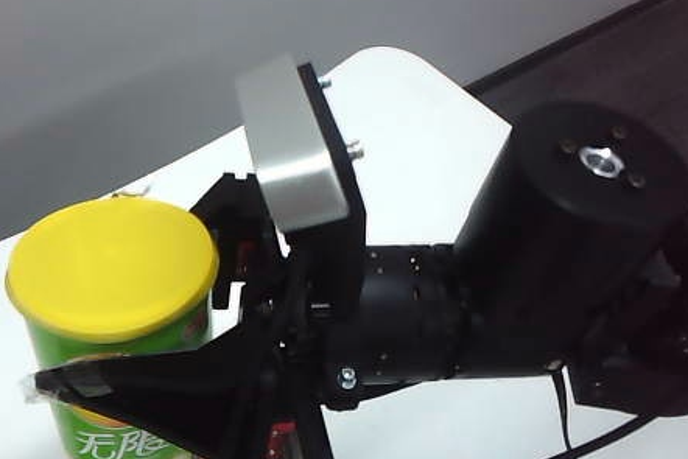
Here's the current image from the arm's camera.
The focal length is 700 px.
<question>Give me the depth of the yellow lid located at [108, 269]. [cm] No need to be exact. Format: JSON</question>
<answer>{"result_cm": 24}</answer>
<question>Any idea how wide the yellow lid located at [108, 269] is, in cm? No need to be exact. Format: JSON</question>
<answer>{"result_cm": 7}</answer>
